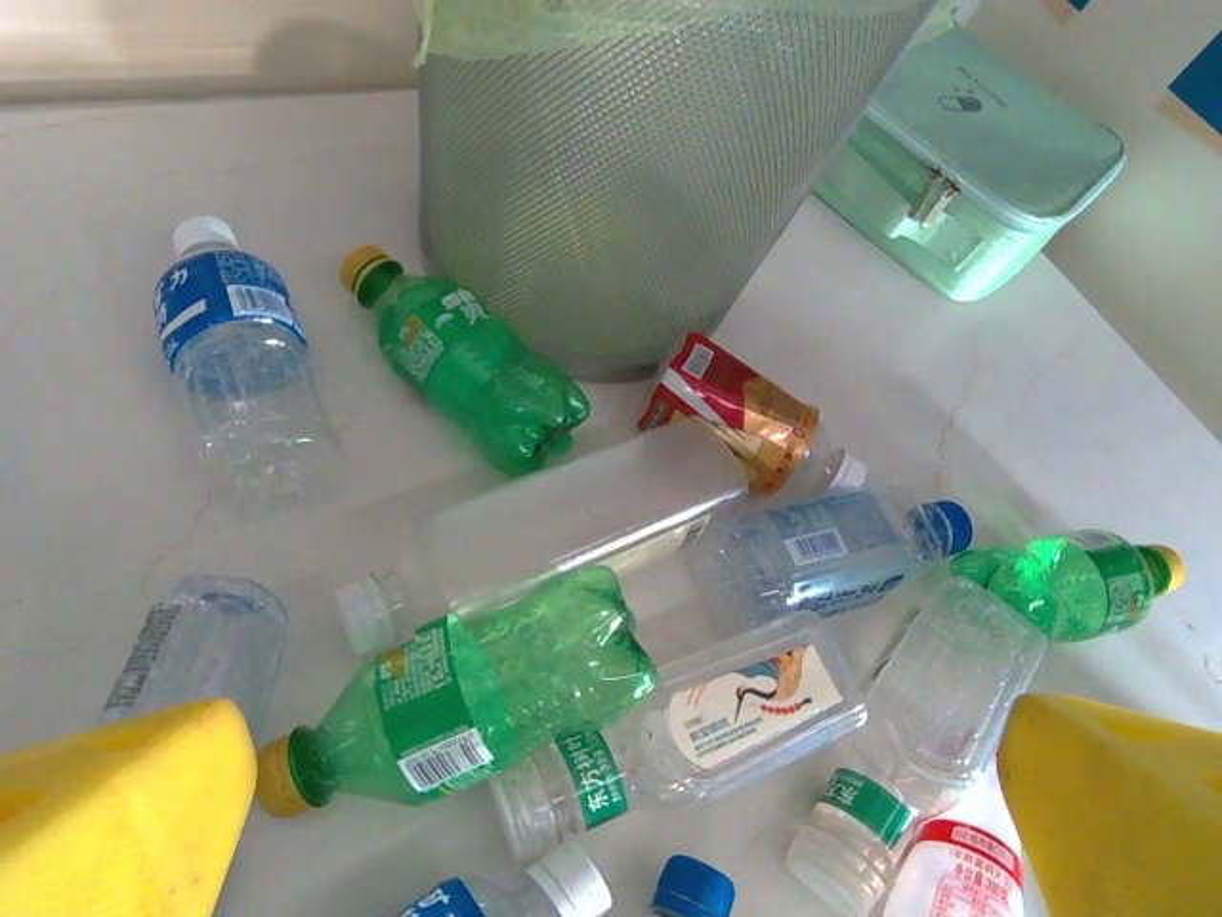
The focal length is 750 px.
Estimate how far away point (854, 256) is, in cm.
60.4
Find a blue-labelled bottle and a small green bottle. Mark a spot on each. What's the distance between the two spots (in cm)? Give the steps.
Blue-labelled bottle: at (825, 554), depth ≈ 37.2 cm
Small green bottle: at (1083, 583), depth ≈ 40.4 cm
Offset in the image plane ≈ 15.2 cm
Depth offset = 40.4 − 37.2 = 3.2 cm
Total distance = √(offset in the image plane² + depth offset²) = √(15.2² + 3.2²) = 15.5 cm
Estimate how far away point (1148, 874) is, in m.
0.069
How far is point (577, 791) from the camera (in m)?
0.295
